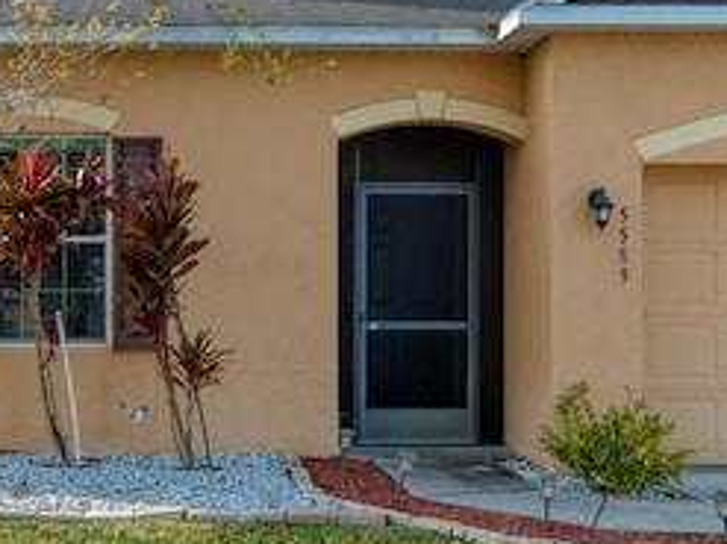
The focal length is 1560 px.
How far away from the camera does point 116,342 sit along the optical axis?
12.4 meters

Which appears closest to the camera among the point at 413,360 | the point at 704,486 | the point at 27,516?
the point at 27,516

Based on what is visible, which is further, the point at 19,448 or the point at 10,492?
the point at 19,448

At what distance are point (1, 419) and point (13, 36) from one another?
3035 mm

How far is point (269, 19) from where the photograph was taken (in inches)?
483

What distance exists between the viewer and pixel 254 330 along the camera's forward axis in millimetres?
12411

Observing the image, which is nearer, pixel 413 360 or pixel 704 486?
pixel 704 486

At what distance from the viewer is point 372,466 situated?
12.1 meters

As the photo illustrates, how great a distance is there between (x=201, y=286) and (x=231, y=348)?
54 centimetres

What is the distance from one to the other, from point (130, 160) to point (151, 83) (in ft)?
2.07

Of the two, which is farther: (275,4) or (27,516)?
(275,4)

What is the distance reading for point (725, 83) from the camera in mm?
11489

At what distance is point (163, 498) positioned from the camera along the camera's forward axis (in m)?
10.1

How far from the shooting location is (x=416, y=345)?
13639 millimetres

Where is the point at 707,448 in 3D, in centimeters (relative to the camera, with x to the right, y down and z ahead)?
(263, 135, 1185)

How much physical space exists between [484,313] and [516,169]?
4.70ft

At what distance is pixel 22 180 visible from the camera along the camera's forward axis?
1114 centimetres

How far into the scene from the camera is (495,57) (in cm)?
1251

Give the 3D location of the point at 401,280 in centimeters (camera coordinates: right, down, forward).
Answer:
(34, 7, 1362)

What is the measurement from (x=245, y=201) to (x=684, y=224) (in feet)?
11.3

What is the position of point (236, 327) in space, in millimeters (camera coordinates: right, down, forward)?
(-986, 430, 12412)

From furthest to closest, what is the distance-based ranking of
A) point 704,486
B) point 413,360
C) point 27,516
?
1. point 413,360
2. point 704,486
3. point 27,516

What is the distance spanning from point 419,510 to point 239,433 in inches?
116
